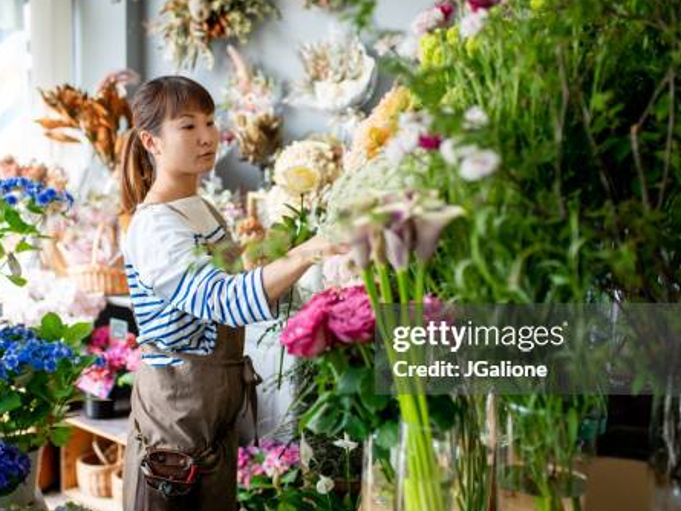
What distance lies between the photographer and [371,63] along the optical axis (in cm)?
297

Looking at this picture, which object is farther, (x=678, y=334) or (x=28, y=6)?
(x=28, y=6)

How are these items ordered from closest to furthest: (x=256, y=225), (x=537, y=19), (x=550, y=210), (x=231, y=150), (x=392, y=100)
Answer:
(x=550, y=210)
(x=537, y=19)
(x=392, y=100)
(x=256, y=225)
(x=231, y=150)

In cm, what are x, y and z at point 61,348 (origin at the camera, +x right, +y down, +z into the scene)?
(-55, 18, 162)

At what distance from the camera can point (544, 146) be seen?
0.82m

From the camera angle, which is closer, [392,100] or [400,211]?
[400,211]

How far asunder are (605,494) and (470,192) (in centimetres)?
39

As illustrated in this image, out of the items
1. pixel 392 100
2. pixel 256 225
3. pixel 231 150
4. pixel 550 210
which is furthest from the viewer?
pixel 231 150

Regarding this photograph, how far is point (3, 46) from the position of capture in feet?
11.7

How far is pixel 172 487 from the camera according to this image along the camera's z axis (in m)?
1.70

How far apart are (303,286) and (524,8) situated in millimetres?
1410

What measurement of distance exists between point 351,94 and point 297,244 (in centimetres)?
182

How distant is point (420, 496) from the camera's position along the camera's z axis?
0.95 metres

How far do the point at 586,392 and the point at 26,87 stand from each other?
11.0 feet

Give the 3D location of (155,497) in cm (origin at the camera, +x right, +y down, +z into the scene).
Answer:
(-38, 50, 170)

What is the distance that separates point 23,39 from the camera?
3.61 m

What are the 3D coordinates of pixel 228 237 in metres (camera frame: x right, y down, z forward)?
(-0.25, -0.04, 1.85)

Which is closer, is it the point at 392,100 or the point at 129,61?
the point at 392,100

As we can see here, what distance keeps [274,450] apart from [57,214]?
1.29 m

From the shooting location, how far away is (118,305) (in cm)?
317

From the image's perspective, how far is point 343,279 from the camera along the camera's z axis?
1.13 metres

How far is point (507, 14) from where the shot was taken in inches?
41.6

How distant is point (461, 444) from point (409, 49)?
47 centimetres
